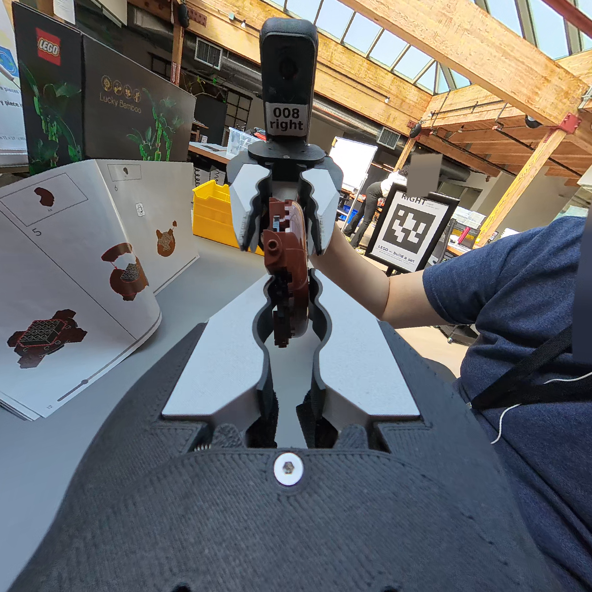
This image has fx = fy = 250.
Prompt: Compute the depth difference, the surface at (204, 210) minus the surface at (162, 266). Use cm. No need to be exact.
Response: Estimated 18 cm.

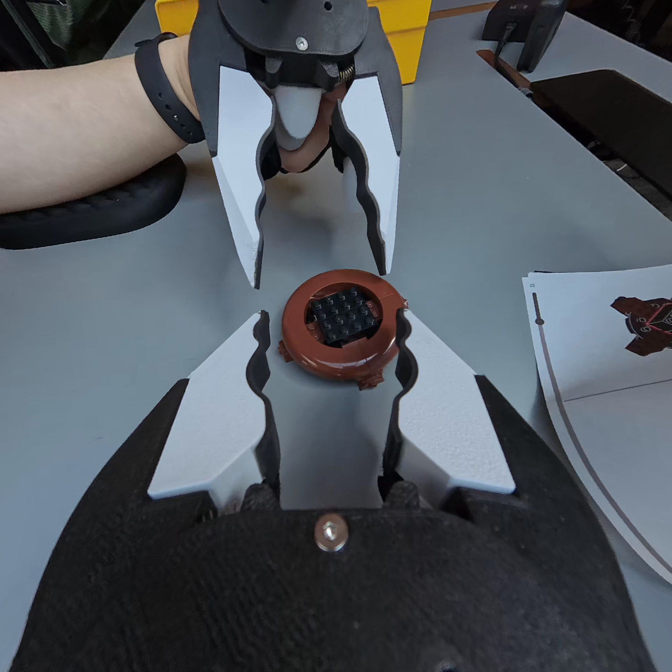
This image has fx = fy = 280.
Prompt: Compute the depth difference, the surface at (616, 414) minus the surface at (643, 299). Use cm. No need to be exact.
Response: Estimated -4 cm.

